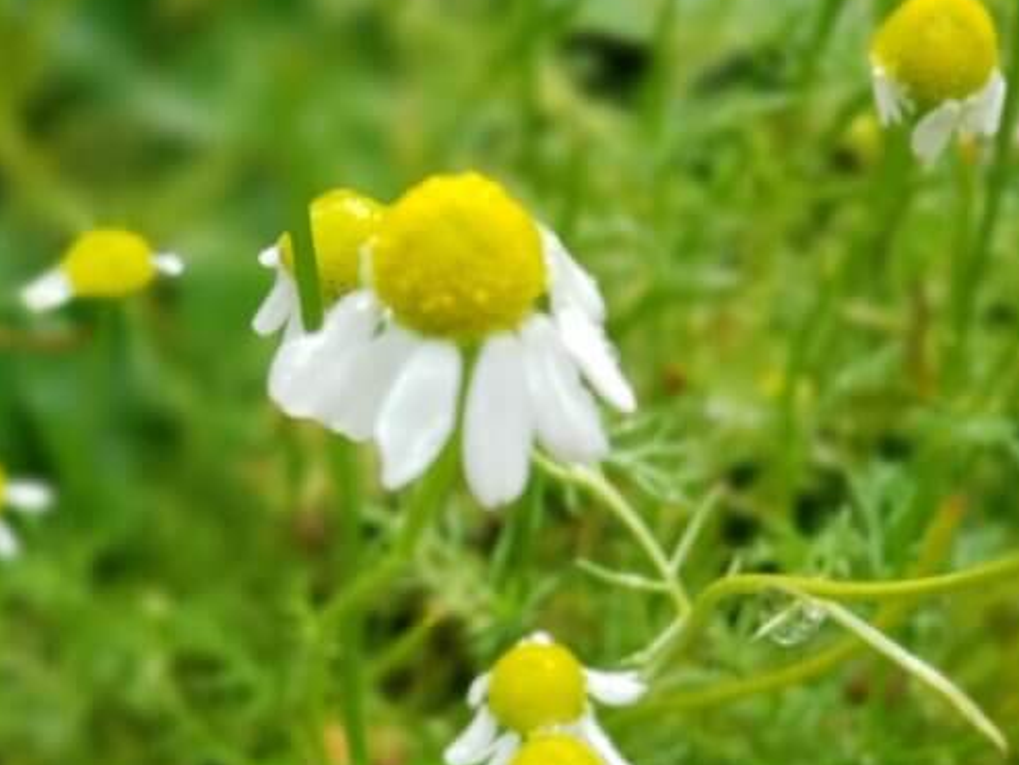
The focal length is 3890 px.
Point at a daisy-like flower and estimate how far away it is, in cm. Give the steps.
Location: (452, 339)
Edges: (283, 347), (609, 343)
Apparent size = sqrt((609 - 283)^2 + (347 - 343)^2) = 326 px
Real size: about 1.4 cm
Distance from the camera = focal length * real size / apparent size = 3890 * 1.4 / 326 = 16.7 cm
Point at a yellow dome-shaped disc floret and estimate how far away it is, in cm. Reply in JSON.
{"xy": [458, 258], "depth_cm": 16.7}
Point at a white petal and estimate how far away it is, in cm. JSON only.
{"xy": [498, 423], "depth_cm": 16.8}
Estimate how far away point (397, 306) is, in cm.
16.9
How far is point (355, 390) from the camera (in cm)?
16.9
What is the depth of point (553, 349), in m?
0.17
